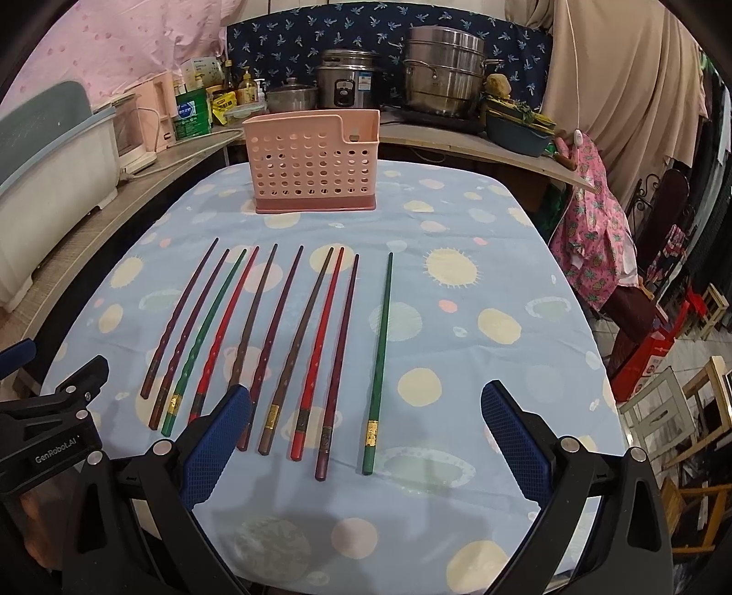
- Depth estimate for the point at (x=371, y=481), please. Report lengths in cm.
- That's 16.8 centimeters.
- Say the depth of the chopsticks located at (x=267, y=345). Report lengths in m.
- Roughly 0.236 meters.
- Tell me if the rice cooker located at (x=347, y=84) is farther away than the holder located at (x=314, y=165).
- Yes.
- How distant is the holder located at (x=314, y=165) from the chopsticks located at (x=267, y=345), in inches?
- About 9.9 inches apart.
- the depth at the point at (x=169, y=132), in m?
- I'd say 0.556 meters.
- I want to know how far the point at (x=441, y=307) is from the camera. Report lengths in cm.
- The camera is 27.6 centimeters from the point at (x=441, y=307).
